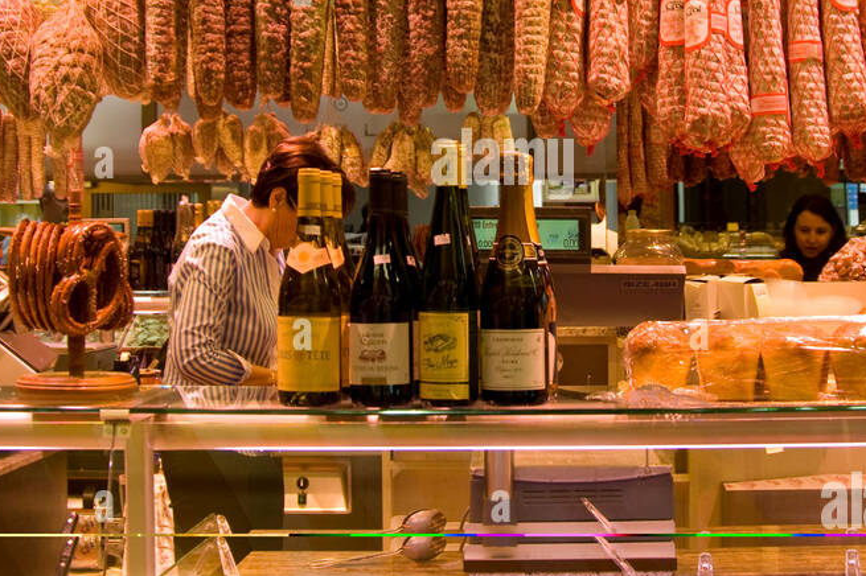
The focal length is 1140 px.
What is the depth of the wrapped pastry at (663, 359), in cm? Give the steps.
Opposite edges: (658, 320), (658, 386)
Real span ~ 14.3 cm
Span in pixels = 386 - 320 = 66 px
Distance = focal length * real span / span in pixels = 1140 * 14.3 / 66 = 247.0 cm
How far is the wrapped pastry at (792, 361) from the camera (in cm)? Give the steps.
Opposite edges: (796, 320), (796, 401)
Real span ~ 17.1 cm
Span in pixels = 401 - 320 = 81 px
Distance = focal length * real span / span in pixels = 1140 * 17.1 / 81 = 240.7 cm
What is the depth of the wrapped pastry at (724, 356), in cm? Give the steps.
Opposite edges: (728, 320), (728, 401)
Real span ~ 17.3 cm
Span in pixels = 401 - 320 = 81 px
Distance = focal length * real span / span in pixels = 1140 * 17.3 / 81 = 243.5 cm
